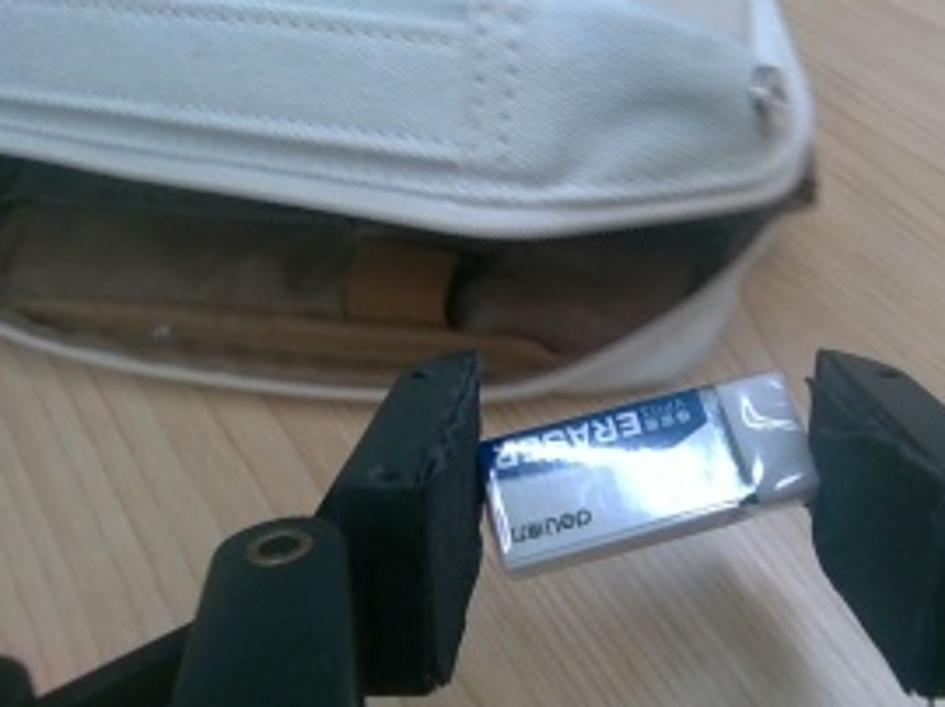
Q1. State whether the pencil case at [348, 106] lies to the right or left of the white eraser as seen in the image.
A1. Left

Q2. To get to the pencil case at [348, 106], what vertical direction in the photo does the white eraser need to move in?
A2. Up

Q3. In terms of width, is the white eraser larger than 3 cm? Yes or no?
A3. No

